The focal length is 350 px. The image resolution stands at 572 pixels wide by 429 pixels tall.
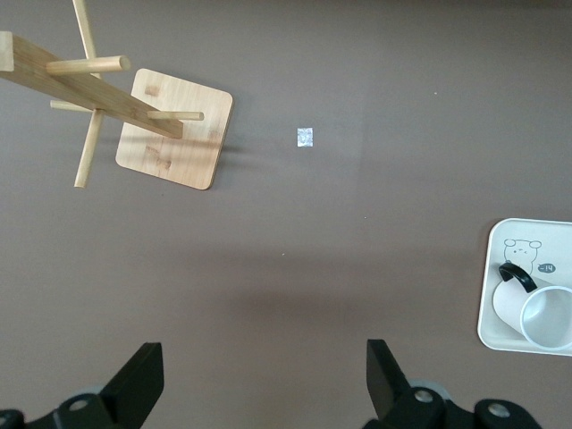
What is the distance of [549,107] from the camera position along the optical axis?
1.764 feet

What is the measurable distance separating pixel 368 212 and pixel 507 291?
24.5 cm

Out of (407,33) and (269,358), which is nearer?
(407,33)

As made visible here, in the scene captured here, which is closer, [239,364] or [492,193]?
[492,193]

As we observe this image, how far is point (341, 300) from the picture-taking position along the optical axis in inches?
22.64

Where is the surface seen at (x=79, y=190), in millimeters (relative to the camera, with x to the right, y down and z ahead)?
(-350, -46, 574)

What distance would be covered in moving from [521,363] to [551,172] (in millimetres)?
319

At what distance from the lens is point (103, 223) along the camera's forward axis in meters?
0.577

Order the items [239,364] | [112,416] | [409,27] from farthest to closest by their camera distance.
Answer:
[239,364] → [409,27] → [112,416]

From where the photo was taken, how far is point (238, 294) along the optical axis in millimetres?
580

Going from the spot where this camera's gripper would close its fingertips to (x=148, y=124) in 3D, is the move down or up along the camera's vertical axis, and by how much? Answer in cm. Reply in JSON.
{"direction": "up", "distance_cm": 18.3}

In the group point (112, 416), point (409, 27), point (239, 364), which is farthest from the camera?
point (239, 364)

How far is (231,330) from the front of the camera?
58.6cm

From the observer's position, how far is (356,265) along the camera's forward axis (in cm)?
56.9

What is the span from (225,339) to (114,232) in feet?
0.849

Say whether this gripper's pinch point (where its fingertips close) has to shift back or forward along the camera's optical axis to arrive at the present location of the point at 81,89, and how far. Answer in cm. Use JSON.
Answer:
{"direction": "forward", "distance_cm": 13.1}

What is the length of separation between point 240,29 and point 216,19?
4.2 centimetres

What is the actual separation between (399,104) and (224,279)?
1.314ft

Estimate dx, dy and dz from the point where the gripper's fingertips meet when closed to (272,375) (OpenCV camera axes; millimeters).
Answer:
(-18, 207, 426)

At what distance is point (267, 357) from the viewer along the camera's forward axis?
58.8cm

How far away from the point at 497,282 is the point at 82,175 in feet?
1.981

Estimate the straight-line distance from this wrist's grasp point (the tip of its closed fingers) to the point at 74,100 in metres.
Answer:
0.285

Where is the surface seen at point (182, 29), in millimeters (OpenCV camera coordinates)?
(-168, -301, 545)

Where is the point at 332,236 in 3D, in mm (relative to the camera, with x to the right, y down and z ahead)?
(72, 29, 566)

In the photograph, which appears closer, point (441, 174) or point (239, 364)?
point (441, 174)

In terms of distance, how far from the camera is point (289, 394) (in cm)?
59.3

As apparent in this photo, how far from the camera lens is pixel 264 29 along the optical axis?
541mm
